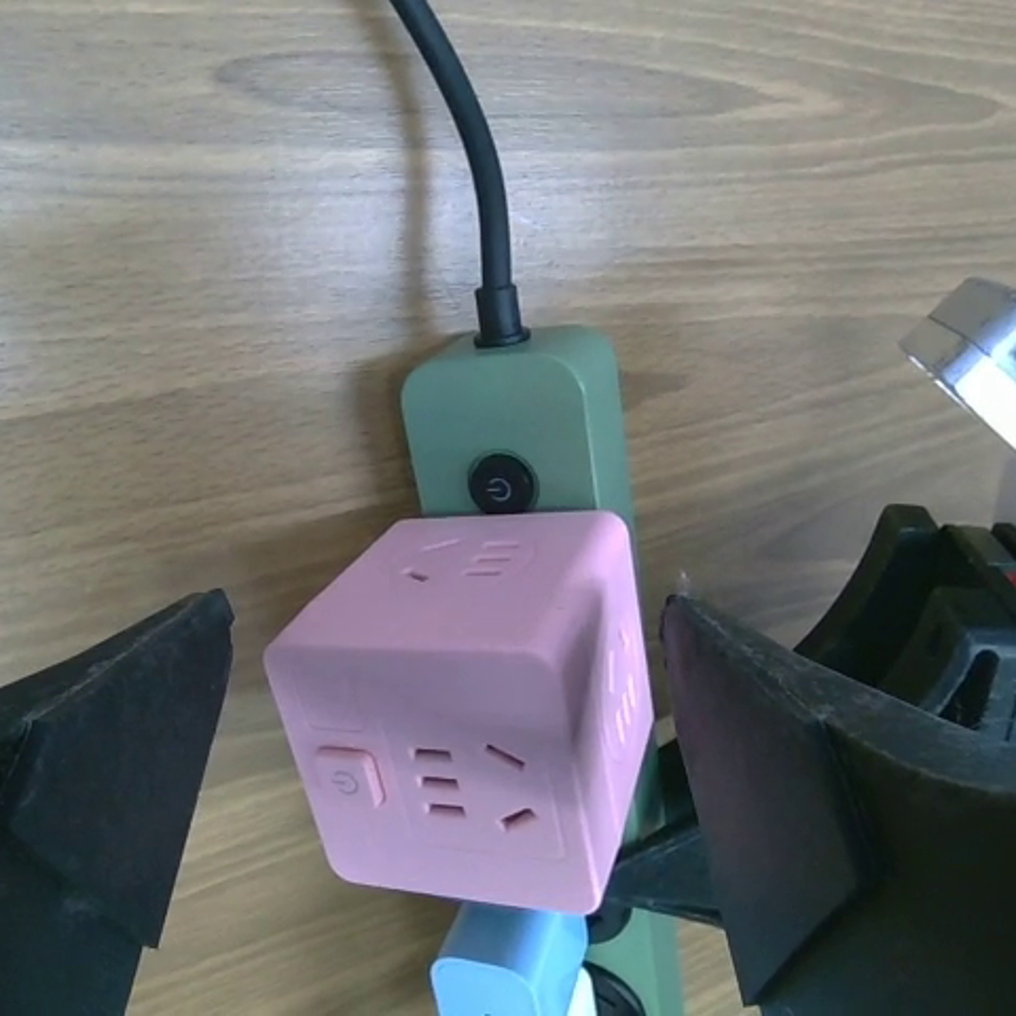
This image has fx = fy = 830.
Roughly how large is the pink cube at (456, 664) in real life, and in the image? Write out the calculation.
Physical size ≈ 7.9 cm
Endpoints: (450, 520), (468, 898)
Size in pixels = √((468 − 450)² + (898 − 520)²) = 378 px
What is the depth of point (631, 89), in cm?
22.2
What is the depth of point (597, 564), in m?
0.167
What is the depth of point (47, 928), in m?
0.088
